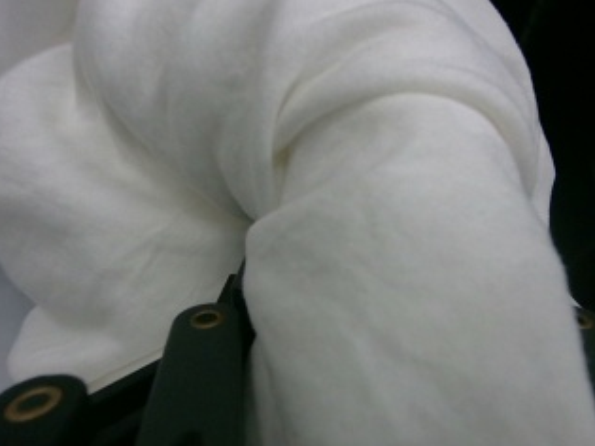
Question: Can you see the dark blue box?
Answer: No

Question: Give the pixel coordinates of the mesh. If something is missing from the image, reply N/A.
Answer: N/A

Question: How far away does the spot at pixel 522,431 sit from the point where this was shot?
Answer: 2.2 inches

Question: I want to know how far the white cloth @ 403,308 is from the camera. If something is missing from the image, reply N/A.
Answer: 2.7 inches

Question: What's the distance from my viewpoint to the spot at pixel 314,378?
Answer: 2.8 inches

